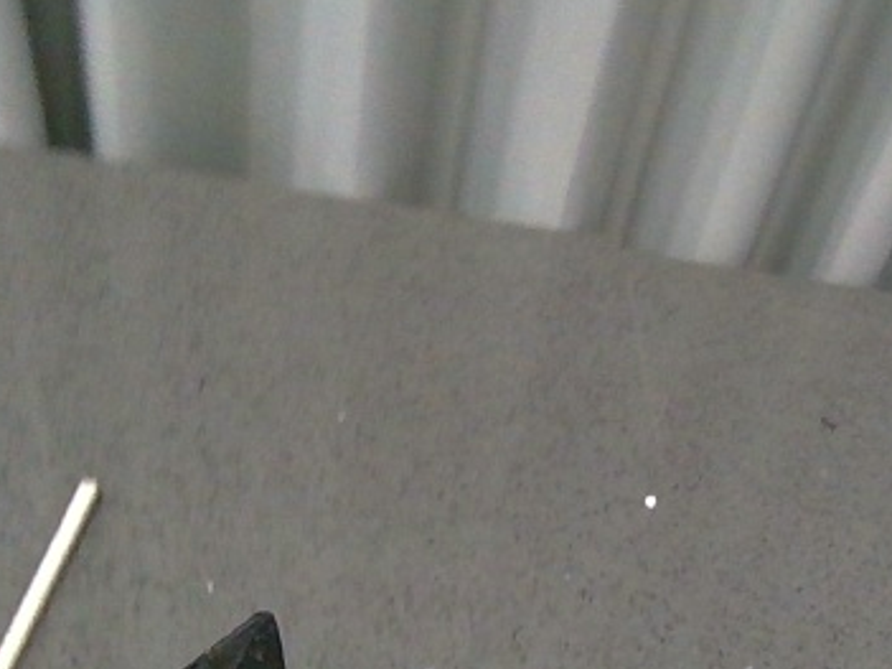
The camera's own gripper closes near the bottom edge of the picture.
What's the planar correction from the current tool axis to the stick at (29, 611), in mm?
Go 213mm to the left and 173mm down.
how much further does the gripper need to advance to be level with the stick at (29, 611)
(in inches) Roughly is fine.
I'd say 8in.
